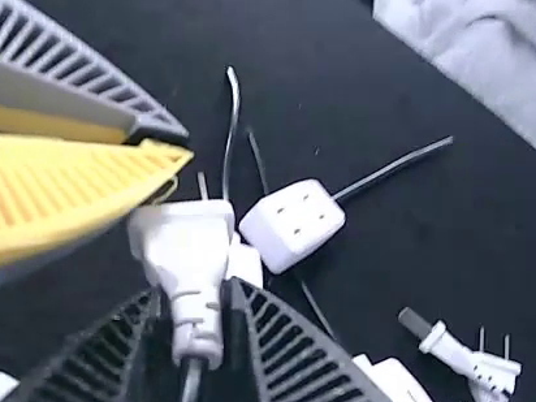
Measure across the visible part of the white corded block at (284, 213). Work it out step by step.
Real span ~ 3.3 cm
Edge pixels: (269, 194), (313, 250)
Span in pixels = sqrt((313 - 269)**2 + (250 - 194)**2) = 71 px
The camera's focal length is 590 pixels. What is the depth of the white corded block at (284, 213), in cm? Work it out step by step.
Distance = focal length * real span / span in pixels = 590 * 3.3 / 71 = 27.4 cm
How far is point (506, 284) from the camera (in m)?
0.33
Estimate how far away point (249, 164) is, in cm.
31.0
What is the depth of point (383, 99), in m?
0.39
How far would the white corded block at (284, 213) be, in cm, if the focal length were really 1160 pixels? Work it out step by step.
Distance = focal length * real span / span in pixels = 1160 * 3.3 / 71 = 53.9 cm
